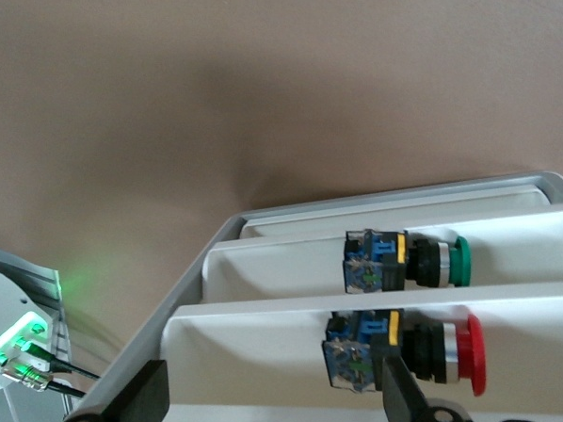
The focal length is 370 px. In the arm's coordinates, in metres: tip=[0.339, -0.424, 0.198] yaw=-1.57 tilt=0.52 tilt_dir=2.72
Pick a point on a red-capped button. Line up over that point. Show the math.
Red-capped button: at (411, 351)
Spot straight below the gripper: (321, 234)
Gap right in the image ~ 0.060 m
Gap up in the image ~ -0.004 m
Image right, in the arm's axes = (cos(yaw), sin(yaw)) = (cos(-1.57), sin(-1.57)) = (0.001, -1.000)
Image up, in the arm's axes = (-sin(yaw), cos(yaw)) = (1.000, 0.001)
Move = gap right * image right + gap up * image up = 0.060 * (0.001, -1.000) + (-0.004) * (1.000, 0.001) = (-0.004, -0.060) m
New position = tip + move = (0.339, -0.424) + (-0.004, -0.060) = (0.335, -0.484) m
Length of the move = sqrt((-0.004)**2 + (-0.060)**2) = 0.060 m
Lined up before moving (within 0.02 m)? 0.060 >= 0.02, so no
